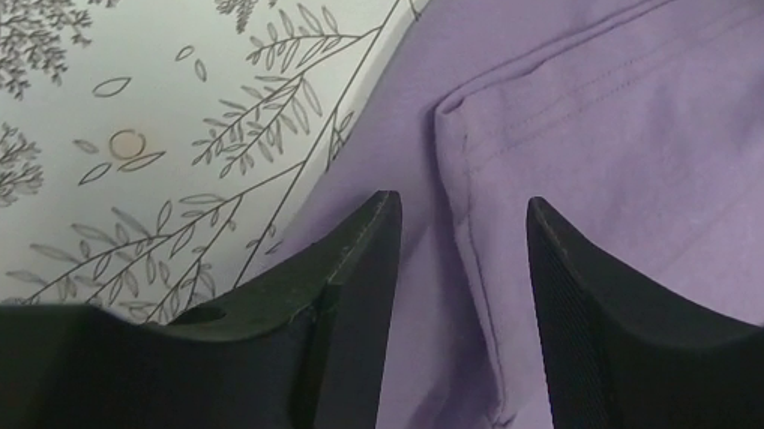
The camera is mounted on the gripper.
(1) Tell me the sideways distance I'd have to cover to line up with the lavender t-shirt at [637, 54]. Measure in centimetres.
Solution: right by 6.0 centimetres
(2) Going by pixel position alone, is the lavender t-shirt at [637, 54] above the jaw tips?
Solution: yes
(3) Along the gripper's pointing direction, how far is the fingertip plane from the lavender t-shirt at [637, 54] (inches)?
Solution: 2.7 inches
